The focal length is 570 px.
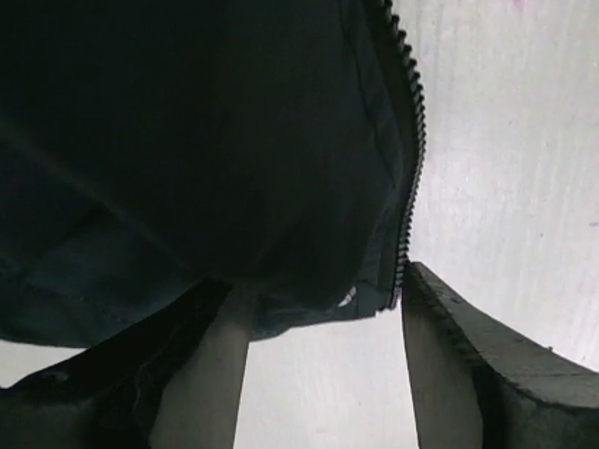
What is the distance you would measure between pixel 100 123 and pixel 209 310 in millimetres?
39

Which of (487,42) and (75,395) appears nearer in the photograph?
(75,395)

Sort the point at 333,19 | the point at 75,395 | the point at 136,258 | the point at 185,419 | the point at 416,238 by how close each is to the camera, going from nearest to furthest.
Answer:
the point at 75,395
the point at 185,419
the point at 333,19
the point at 136,258
the point at 416,238

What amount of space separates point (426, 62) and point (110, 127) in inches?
2.80

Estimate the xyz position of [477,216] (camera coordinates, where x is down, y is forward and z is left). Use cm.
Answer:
(-0.2, 16.4, -5.3)

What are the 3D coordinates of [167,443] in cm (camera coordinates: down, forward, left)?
(3.0, 7.9, 1.8)

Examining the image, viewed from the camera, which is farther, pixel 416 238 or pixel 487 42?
pixel 416 238

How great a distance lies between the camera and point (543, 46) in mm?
127

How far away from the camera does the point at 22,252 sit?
0.134 m

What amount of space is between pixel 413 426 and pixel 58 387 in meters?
0.215

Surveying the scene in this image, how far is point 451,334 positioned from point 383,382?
0.454ft

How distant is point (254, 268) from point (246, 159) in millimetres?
27

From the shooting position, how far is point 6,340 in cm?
16.4

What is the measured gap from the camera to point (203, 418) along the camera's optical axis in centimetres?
10.0

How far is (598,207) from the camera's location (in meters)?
0.168

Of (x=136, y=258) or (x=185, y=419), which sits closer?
(x=185, y=419)

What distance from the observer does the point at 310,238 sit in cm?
13.4

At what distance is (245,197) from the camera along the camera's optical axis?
0.120 m

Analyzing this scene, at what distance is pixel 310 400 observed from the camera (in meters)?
0.226

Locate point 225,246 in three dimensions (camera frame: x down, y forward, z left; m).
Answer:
(0.005, 0.123, 0.016)

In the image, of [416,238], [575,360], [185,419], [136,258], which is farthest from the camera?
[575,360]

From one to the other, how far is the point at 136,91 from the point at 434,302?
0.067m

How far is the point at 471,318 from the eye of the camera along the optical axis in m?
0.100
